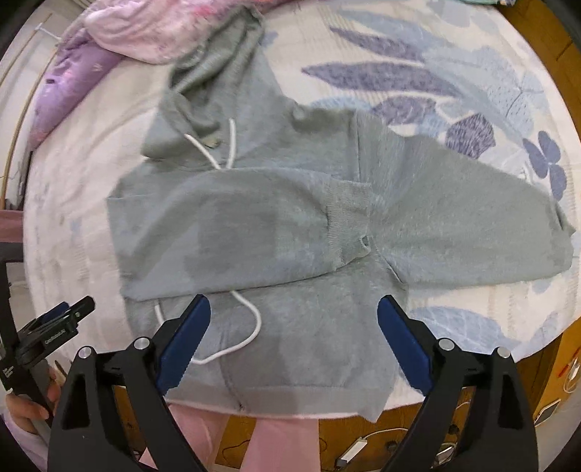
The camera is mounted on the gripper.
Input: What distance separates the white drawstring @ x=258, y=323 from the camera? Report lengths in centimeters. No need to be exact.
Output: Somewhere near 28 centimeters.
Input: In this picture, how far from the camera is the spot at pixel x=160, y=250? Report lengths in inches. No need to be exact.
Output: The spot at pixel x=160, y=250 sits about 12 inches away.
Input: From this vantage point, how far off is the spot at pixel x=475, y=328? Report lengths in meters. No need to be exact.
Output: Around 0.24 meters.
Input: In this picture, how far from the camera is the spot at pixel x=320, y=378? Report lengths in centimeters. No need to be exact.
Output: Estimated at 27 centimeters.
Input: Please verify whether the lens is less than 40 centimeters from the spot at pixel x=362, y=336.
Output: yep
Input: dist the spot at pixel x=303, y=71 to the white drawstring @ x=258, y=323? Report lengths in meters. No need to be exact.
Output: Roughly 0.38 meters in a straight line.
